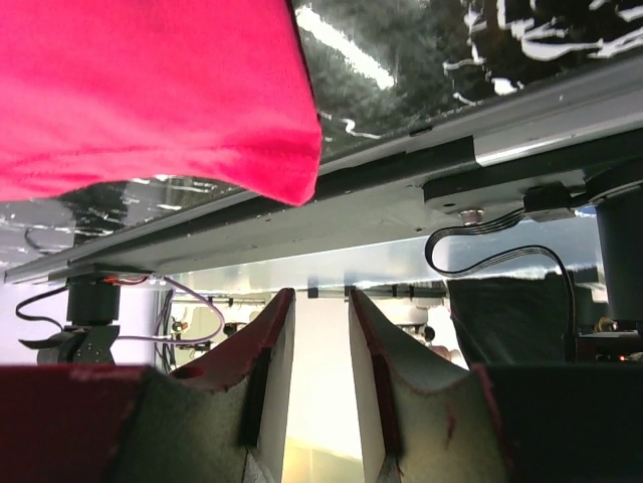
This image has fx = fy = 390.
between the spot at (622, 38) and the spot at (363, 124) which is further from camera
spot at (363, 124)
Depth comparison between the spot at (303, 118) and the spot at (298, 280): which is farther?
spot at (298, 280)
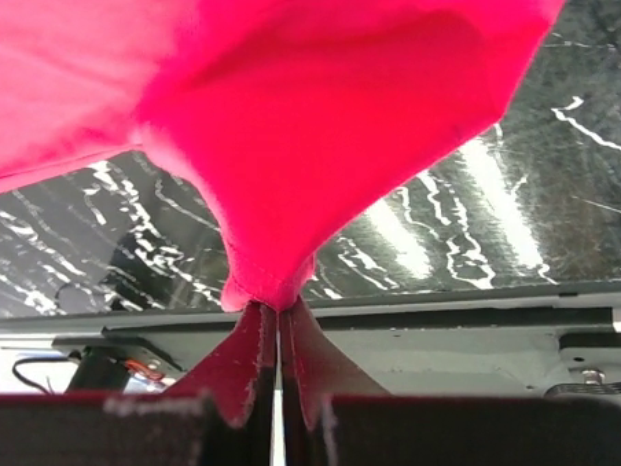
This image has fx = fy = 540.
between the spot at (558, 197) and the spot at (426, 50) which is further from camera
spot at (558, 197)
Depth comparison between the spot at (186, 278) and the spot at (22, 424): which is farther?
spot at (186, 278)
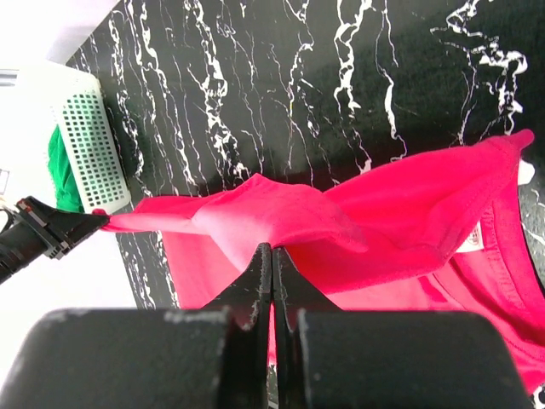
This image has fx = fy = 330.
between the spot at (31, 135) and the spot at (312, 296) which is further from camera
spot at (31, 135)
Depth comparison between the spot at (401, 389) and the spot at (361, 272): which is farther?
spot at (361, 272)
